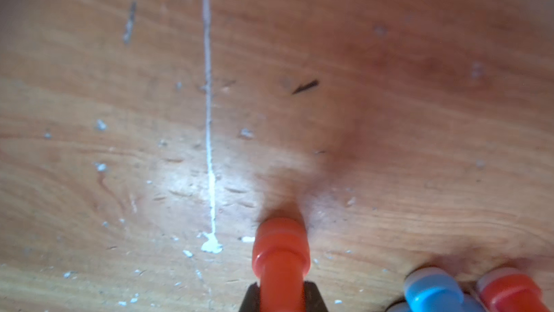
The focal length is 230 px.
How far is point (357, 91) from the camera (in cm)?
8.1
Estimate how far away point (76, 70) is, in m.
0.078
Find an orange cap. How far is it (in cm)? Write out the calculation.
Position in the image: (282, 253)
Opposite edges: (257, 277), (304, 277)
Span in the image = 304 - 257 = 47 px
True span ~ 1.9 cm
Depth = focal length * true span / span in the image = 230 * 1.9 / 47 = 9.3 cm
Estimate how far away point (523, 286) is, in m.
0.116
